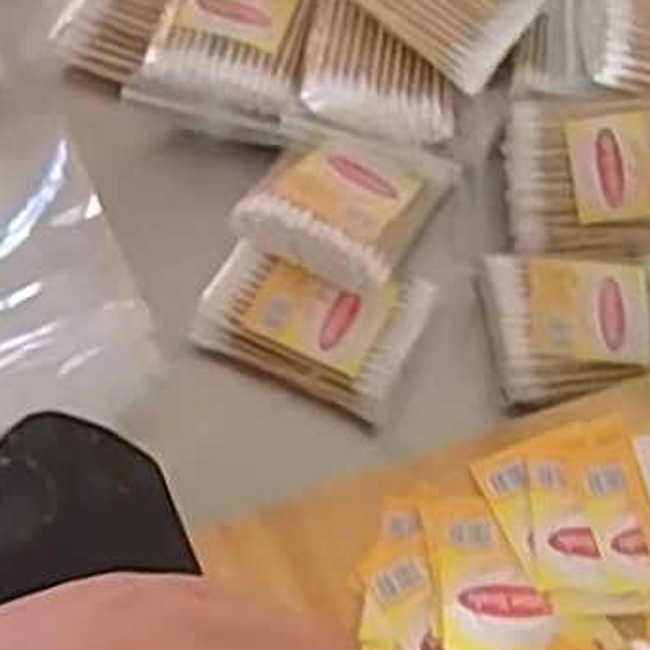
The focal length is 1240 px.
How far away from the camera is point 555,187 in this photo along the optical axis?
0.456m

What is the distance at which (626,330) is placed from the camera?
1.426 feet

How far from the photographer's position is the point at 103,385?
0.409 meters

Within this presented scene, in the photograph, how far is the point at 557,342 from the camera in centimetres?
43.2

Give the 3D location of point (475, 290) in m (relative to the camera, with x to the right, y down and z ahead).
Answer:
(0.057, -0.013, 0.463)

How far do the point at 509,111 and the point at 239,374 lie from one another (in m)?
0.145

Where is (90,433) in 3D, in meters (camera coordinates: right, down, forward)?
(-0.068, 0.031, 0.363)

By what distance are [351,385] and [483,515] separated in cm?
8.1

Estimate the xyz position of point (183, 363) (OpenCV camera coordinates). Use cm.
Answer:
(-5.1, 1.4, 45.2)

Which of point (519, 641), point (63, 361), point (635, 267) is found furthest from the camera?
point (635, 267)

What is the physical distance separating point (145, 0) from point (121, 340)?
0.502 feet

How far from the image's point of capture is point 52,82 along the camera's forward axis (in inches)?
19.27

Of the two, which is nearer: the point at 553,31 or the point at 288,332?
the point at 288,332

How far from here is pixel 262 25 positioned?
0.462 m

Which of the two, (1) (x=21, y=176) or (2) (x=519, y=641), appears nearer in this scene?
(2) (x=519, y=641)

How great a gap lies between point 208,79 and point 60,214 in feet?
0.252

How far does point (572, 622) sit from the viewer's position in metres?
0.345

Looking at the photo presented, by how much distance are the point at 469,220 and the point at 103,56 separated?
0.504 feet

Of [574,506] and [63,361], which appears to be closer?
[574,506]

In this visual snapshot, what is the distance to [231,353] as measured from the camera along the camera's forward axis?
0.430 metres

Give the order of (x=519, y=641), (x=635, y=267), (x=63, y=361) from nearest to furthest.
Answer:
(x=519, y=641) → (x=63, y=361) → (x=635, y=267)

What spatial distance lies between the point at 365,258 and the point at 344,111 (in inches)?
2.44

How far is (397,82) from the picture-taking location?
0.456 metres
